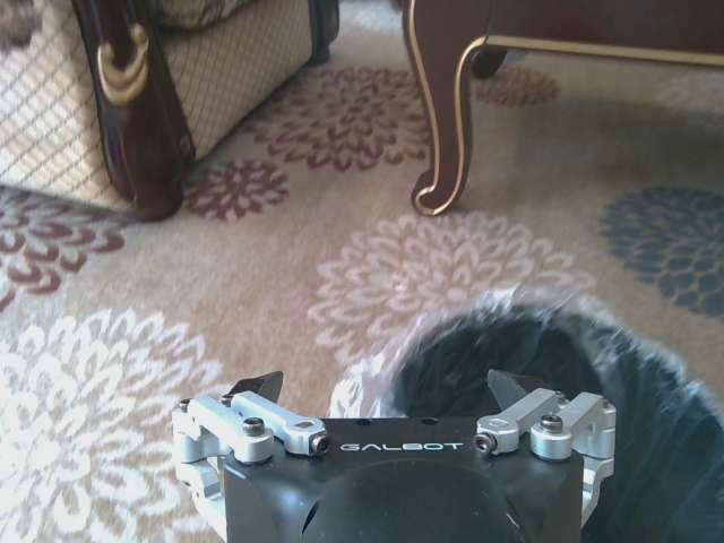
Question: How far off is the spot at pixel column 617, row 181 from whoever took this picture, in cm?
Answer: Approx. 91.6 cm

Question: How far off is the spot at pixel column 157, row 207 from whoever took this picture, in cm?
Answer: Approx. 80.4 cm

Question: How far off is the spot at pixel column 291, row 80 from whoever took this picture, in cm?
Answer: Approx. 126.6 cm

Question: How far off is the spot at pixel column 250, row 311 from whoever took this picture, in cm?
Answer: Approx. 67.6 cm

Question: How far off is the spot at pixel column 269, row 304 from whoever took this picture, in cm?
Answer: Approx. 68.7 cm

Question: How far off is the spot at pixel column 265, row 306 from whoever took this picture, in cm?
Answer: Approx. 68.5 cm

